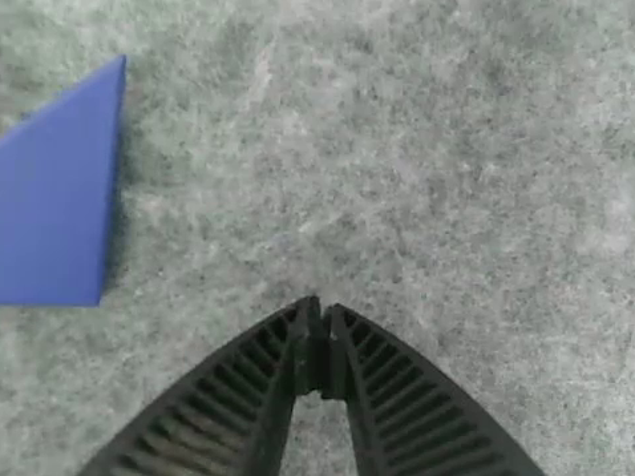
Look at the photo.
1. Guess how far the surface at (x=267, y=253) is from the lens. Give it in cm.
It's 12.8 cm away.
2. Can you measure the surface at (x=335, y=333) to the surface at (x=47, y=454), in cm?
Somewhere around 6.3 cm.
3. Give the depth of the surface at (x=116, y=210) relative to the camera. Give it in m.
Approximately 0.124 m.
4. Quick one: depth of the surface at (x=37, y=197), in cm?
It's about 11.1 cm away.
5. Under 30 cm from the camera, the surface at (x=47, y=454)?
yes
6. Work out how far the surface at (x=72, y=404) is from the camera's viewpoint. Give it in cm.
Looks like 12.5 cm.
